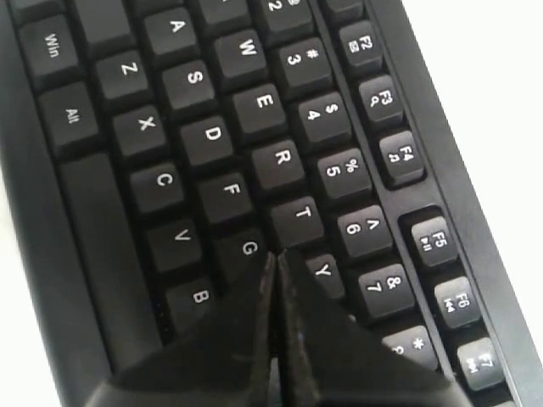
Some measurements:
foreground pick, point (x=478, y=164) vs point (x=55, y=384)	Point (x=55, y=384).
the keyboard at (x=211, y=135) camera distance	0.132 meters.
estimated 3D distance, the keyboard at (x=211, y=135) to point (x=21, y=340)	0.093 meters.
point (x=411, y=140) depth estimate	0.132 meters.
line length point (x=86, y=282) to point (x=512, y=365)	0.131 meters.
